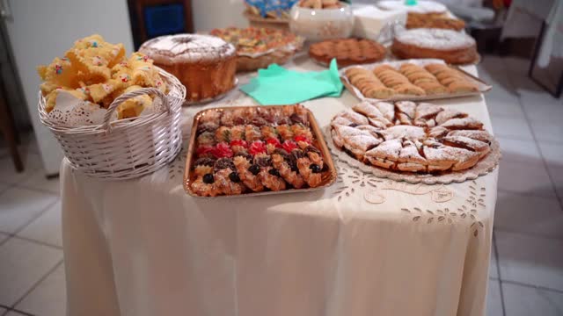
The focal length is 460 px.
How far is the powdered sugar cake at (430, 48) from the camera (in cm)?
152.0
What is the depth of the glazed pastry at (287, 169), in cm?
79.2
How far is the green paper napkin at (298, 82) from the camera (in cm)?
129.7
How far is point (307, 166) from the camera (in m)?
0.79
